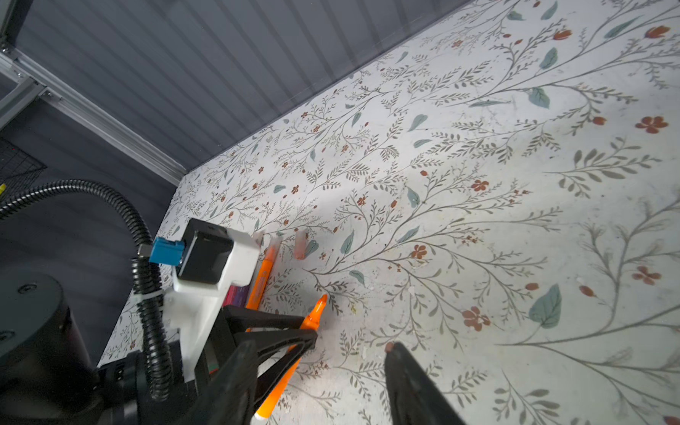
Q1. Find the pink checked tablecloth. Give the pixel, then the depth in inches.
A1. Not in view.

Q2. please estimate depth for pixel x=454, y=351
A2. About 8.7 inches.

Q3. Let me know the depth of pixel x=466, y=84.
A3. About 13.9 inches.

